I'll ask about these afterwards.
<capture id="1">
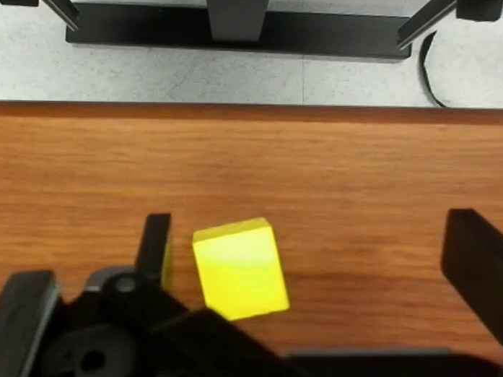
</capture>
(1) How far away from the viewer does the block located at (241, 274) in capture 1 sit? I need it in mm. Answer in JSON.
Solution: {"result_mm": 206}
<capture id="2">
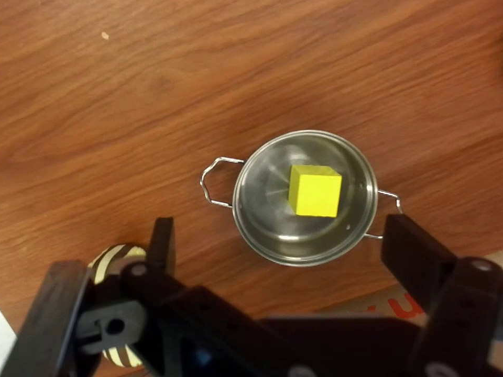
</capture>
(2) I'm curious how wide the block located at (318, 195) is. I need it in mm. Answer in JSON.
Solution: {"result_mm": 37}
